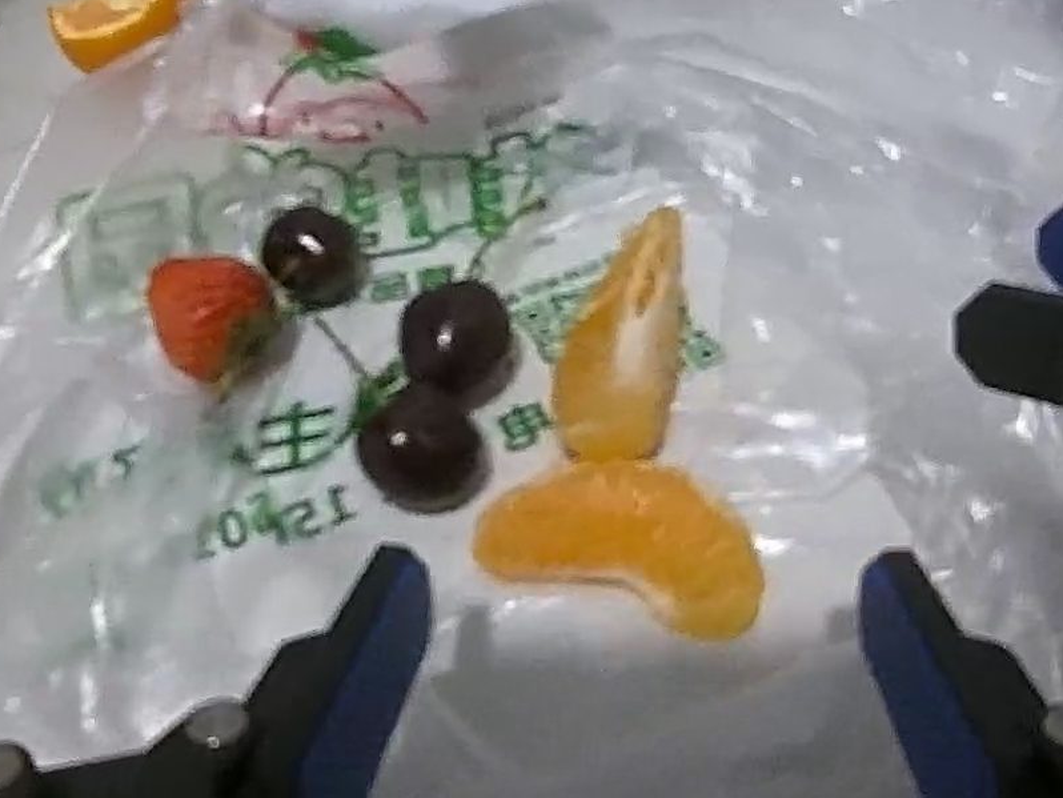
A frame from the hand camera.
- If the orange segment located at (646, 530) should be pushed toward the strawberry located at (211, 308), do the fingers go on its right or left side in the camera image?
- right
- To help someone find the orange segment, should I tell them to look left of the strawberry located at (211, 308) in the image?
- no
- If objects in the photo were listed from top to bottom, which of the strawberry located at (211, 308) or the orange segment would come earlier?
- the strawberry
